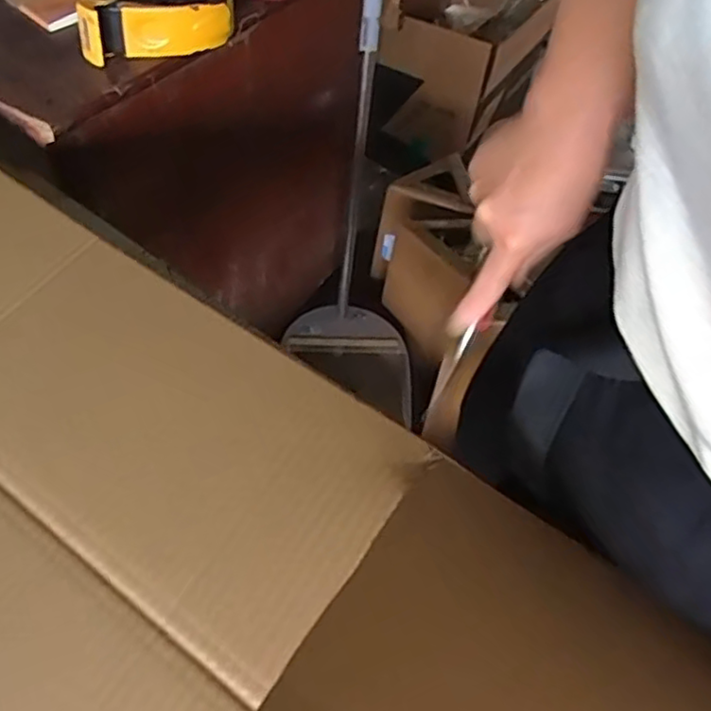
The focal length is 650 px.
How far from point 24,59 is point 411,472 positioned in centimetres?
59.6

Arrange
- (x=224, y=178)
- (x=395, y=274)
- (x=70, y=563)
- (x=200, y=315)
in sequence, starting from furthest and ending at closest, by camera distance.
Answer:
(x=395, y=274), (x=224, y=178), (x=200, y=315), (x=70, y=563)

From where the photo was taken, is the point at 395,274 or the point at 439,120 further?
the point at 439,120

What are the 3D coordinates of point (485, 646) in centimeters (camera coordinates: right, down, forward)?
(6.3, 14.7, 37.6)

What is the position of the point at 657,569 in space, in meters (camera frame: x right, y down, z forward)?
(0.155, 0.109, 0.393)

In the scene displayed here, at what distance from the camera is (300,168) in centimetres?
114.9

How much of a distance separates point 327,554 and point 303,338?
0.916m

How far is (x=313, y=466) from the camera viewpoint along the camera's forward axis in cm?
46.5

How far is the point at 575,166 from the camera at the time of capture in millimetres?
377

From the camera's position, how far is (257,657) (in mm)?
391

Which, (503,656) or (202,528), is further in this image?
(202,528)

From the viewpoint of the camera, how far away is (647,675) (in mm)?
394

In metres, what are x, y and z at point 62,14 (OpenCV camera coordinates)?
(-0.355, -0.413, 0.701)

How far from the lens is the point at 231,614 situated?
1.327ft

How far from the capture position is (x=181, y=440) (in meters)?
0.463

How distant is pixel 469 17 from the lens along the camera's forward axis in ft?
5.291

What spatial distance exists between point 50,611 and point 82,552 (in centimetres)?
3.6

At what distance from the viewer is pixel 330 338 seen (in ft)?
4.388

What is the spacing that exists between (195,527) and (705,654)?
295mm

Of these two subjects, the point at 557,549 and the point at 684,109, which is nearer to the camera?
the point at 684,109

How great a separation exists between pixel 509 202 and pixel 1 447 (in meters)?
0.373

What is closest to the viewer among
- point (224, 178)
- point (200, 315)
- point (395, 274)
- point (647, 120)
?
point (647, 120)

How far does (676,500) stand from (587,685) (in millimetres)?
105
